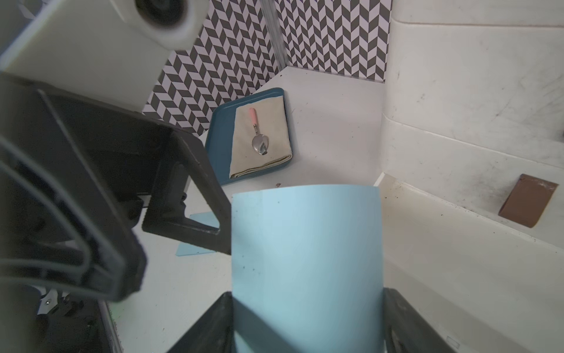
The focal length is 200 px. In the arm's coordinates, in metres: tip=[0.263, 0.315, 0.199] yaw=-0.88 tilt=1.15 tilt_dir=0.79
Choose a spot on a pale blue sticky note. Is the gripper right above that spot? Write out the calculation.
Pale blue sticky note: pixel (308, 259)
Spot straight below the gripper: (297, 296)
Error right in the image ≈ 0.011 m
Error up in the image ≈ 0.007 m
Image right, in the arm's axes = (cos(yaw), sin(yaw)) = (cos(-0.88), sin(-0.88)) = (0.637, -0.771)
Image up, in the arm's axes = (-sin(yaw), cos(yaw)) = (0.771, 0.637)
Move = error right × image right + error up × image up = 0.011 × (0.637, -0.771) + 0.007 × (0.771, 0.637) = (0.012, -0.004) m
New position = tip + move = (0.263, 0.315) + (0.012, -0.004) = (0.275, 0.311) m
Length of the move = √(0.012² + (-0.004)²) = 0.013 m
Lined up (within 0.02 m)? 0.013 < 0.02, so yes
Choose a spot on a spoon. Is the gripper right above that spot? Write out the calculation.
Spoon: pixel (261, 138)
Spot straight below the gripper: (297, 296)
Error right in the image ≈ -0.121 m
Error up in the image ≈ 0.345 m
Image right, in the arm's axes = (cos(yaw), sin(yaw)) = (cos(-0.88), sin(-0.88)) = (0.637, -0.771)
Image up, in the arm's axes = (-sin(yaw), cos(yaw)) = (0.771, 0.637)
Move = error right × image right + error up × image up = -0.121 × (0.637, -0.771) + 0.345 × (0.771, 0.637) = (0.189, 0.313) m
New position = tip + move = (0.263, 0.315) + (0.189, 0.313) = (0.452, 0.628) m
Length of the move = √(0.189² + 0.313²) = 0.366 m
Lined up (within 0.02 m)? 0.366 ≥ 0.02, so no
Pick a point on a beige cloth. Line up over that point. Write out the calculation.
Beige cloth: pixel (247, 162)
Spot straight below the gripper: (297, 296)
Error right in the image ≈ -0.147 m
Error up in the image ≈ 0.282 m
Image right, in the arm's axes = (cos(yaw), sin(yaw)) = (cos(-0.88), sin(-0.88)) = (0.637, -0.771)
Image up, in the arm's axes = (-sin(yaw), cos(yaw)) = (0.771, 0.637)
Move = error right × image right + error up × image up = -0.147 × (0.637, -0.771) + 0.282 × (0.771, 0.637) = (0.124, 0.293) m
New position = tip + move = (0.263, 0.315) + (0.124, 0.293) = (0.387, 0.608) m
Length of the move = √(0.124² + 0.293²) = 0.318 m
Lined up already (within 0.02 m)? 0.318 ≥ 0.02, so no
